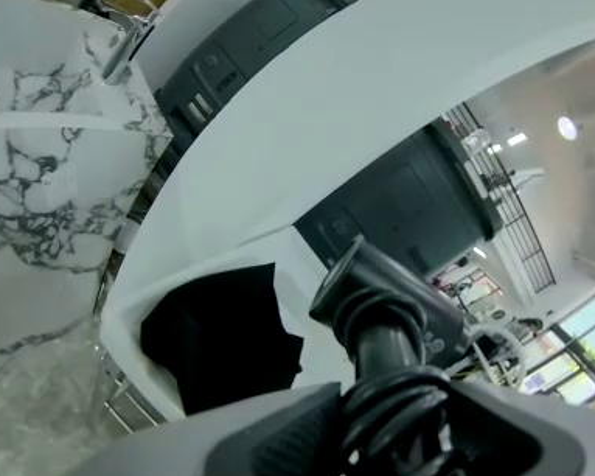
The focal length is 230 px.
real distance the point at (572, 131) to the point at (569, 206) - 1.955 m
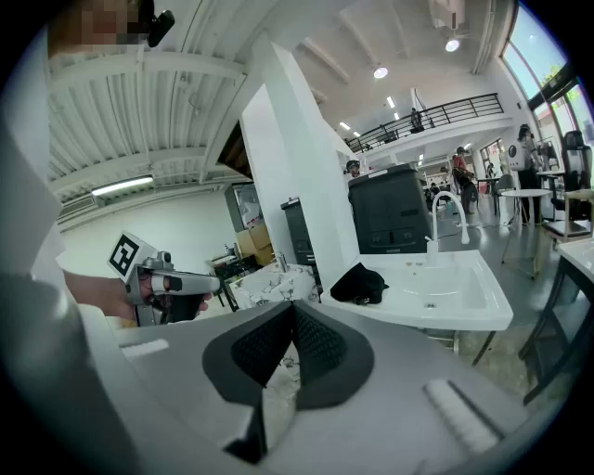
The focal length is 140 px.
real distance the point at (259, 134) to the point at (326, 262) - 1.872 m
